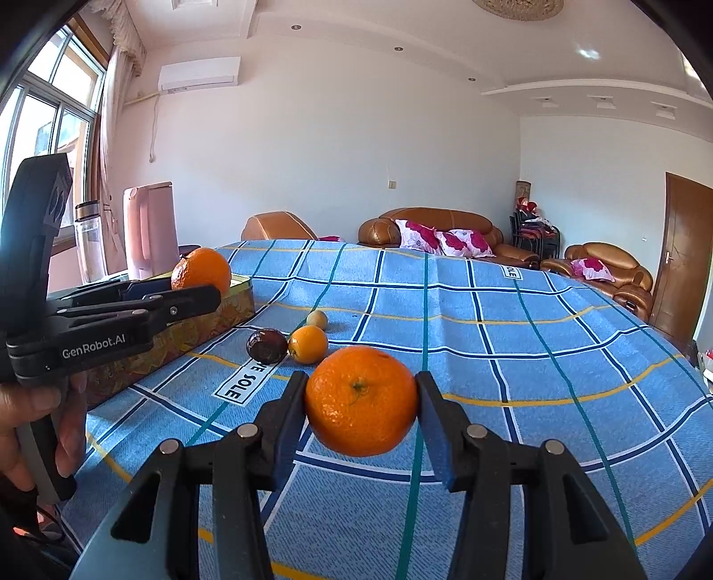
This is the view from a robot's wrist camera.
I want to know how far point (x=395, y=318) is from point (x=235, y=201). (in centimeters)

The real-world distance between point (x=395, y=318) and point (x=235, y=201) is approximately 245.3 centimeters.

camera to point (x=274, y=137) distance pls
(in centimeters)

The range from the camera to point (x=274, y=137) is 215.6 centimeters.

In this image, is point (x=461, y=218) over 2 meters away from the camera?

Yes.

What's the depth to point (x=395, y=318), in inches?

The z-distance from the camera to point (x=395, y=318) is 14.3 inches.

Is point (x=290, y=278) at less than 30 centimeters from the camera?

No.

